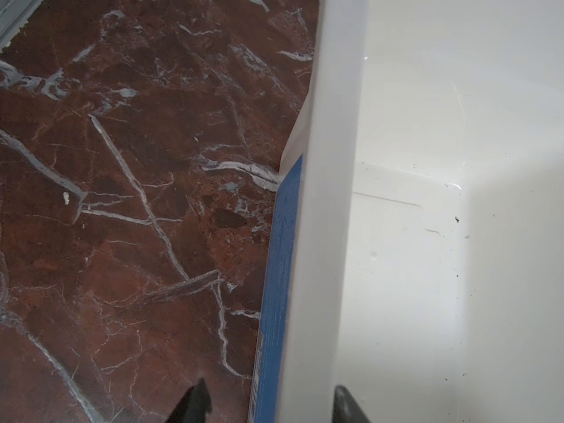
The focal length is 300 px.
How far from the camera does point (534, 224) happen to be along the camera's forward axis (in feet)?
0.77

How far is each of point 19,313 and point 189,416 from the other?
0.670 ft

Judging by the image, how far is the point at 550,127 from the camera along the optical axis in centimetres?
20.5

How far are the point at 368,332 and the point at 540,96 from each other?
0.617 ft

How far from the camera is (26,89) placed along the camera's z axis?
0.737 ft

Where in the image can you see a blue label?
[276,291]

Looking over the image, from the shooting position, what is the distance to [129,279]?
220 mm

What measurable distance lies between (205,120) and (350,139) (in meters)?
0.20

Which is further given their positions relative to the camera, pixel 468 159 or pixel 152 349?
pixel 468 159

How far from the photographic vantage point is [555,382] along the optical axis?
0.20m

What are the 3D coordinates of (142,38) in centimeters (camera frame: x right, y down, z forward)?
(-11.6, -13.3, 25.3)

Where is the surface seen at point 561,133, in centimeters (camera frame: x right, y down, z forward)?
(18.0, -4.6, 20.7)

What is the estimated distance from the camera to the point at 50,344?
0.658ft

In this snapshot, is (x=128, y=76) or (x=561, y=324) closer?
(x=561, y=324)

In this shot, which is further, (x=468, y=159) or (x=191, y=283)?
(x=468, y=159)

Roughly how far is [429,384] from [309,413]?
0.25m

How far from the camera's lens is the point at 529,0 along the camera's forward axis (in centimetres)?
13.0

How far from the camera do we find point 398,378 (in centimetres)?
25.6
